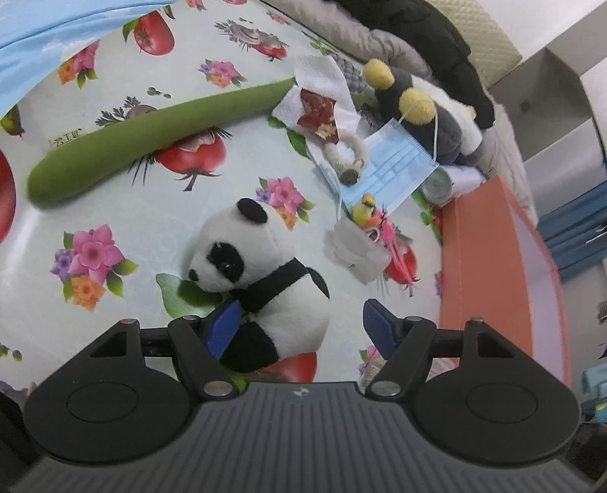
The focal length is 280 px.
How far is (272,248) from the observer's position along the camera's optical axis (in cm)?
15.5

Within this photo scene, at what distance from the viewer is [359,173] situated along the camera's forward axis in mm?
305

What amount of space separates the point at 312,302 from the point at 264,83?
28.9cm

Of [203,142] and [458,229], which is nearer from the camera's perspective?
[203,142]

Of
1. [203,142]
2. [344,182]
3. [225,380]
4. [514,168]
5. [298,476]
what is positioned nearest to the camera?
[298,476]

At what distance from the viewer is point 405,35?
1.638 feet

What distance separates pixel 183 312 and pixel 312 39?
20.57 inches

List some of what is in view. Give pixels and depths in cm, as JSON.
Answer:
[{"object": "pink-feathered toy bird", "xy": [374, 220], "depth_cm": 28.4}, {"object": "blue face mask", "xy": [391, 167], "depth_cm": 35.8}, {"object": "long green plush", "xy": [152, 137], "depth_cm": 18.8}, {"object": "black-and-white plush panda", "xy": [258, 273], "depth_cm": 15.5}]

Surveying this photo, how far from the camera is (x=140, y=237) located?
0.175 metres

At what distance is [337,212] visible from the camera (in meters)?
0.293

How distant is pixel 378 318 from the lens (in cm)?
12.2

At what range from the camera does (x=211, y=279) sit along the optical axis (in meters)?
0.153

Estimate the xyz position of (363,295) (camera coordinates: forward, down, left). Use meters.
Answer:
(0.265, 0.056, -0.058)

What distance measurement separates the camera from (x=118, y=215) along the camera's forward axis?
17.1 centimetres

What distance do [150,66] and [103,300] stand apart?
0.795ft

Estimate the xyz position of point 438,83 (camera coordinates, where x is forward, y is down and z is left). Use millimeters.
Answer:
(535, -358, -314)

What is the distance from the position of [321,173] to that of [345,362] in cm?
19.6

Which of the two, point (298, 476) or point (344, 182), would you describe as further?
point (344, 182)
